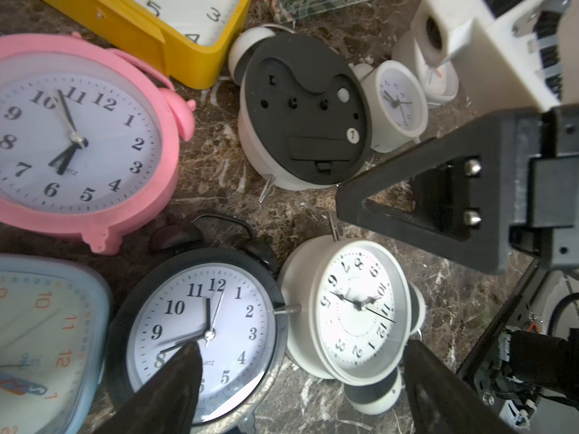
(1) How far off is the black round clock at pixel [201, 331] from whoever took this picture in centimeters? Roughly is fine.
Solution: 16 cm.
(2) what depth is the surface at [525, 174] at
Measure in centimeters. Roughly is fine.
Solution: 9 cm.
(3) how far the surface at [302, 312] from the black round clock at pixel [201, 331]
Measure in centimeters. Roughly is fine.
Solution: 7 cm.
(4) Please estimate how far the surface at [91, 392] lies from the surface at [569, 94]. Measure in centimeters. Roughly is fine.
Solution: 73 cm.
